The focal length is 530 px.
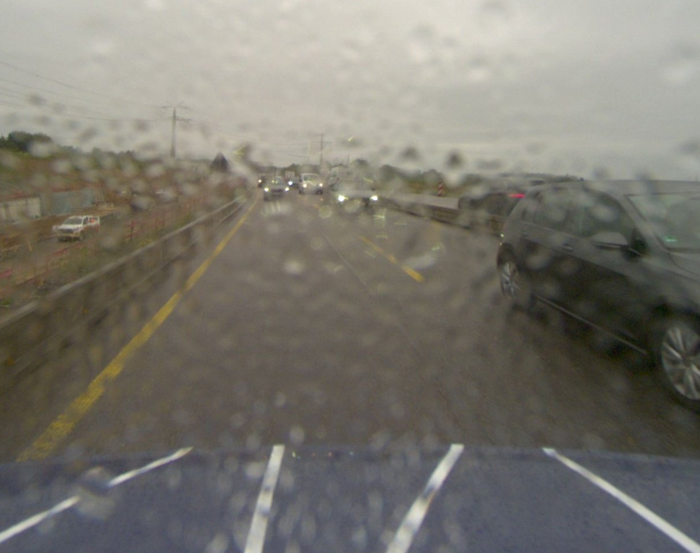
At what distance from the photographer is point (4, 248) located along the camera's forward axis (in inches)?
1225

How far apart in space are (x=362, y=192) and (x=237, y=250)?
37.6 ft

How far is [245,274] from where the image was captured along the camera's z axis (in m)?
9.27

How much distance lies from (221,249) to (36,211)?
195 ft

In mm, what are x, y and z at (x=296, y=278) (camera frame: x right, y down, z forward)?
(-914, 24, 8727)

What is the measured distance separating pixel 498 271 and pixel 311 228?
10.6 meters

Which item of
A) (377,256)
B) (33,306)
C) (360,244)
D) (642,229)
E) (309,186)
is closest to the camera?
(642,229)

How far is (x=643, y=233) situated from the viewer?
19.1 feet

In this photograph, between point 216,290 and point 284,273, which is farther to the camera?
point 284,273

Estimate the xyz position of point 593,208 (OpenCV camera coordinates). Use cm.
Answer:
(224, -66, 525)

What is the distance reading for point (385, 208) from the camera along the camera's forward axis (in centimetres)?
2603

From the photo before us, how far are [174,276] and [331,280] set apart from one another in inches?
105

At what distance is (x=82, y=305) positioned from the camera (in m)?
5.20

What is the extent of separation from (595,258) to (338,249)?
764cm

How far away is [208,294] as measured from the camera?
7.60m

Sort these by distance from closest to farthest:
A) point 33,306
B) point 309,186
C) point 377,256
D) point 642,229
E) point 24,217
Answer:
point 642,229 → point 33,306 → point 377,256 → point 309,186 → point 24,217

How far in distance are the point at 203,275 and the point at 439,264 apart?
4.36 metres

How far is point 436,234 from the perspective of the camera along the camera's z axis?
14.9 m

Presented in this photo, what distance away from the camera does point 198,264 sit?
32.9ft

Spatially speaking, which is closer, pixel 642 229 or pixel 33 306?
pixel 642 229

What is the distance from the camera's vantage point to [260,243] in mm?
13267

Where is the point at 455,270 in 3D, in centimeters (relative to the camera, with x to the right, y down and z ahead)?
(178, -15, 961)

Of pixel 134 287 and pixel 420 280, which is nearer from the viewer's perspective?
pixel 134 287
